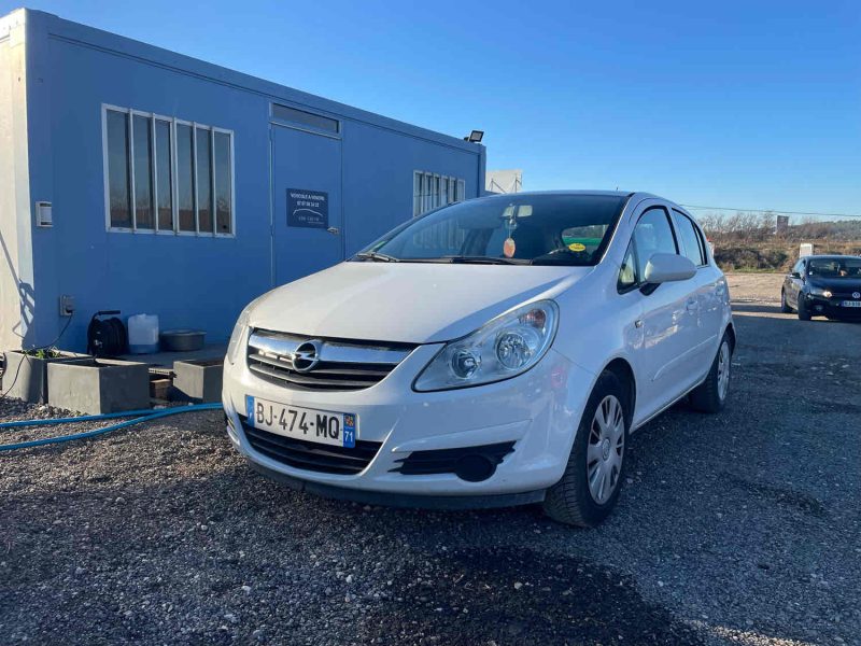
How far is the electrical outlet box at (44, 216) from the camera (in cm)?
596.9
